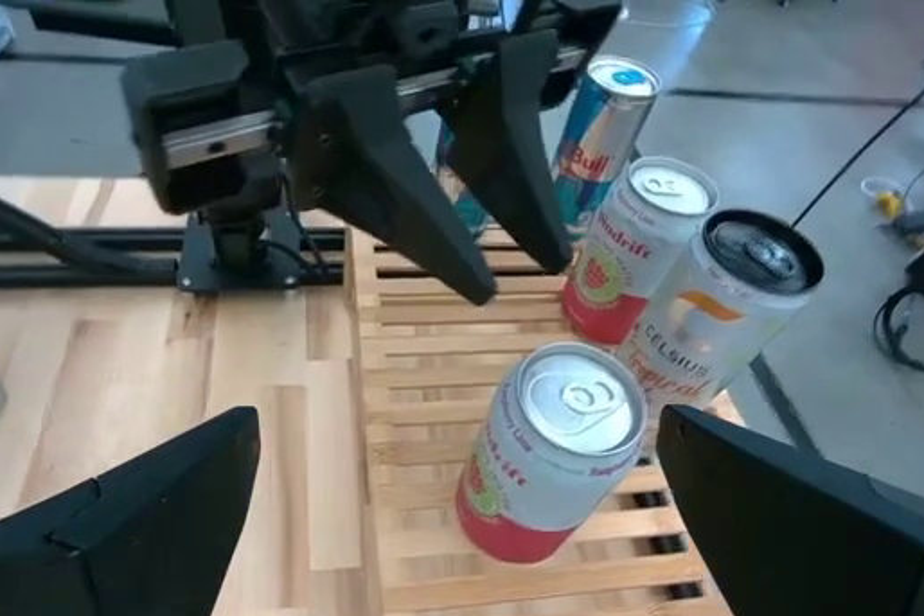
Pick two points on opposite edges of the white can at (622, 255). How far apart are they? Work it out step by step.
Actual size ≈ 12.7 cm
Opposite edges: (574, 327), (685, 164)
Apparent size = √((685 - 574)² + (327 - 164)²) = 197 px
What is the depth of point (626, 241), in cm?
34.9
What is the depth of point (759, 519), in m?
0.080
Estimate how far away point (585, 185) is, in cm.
44.1
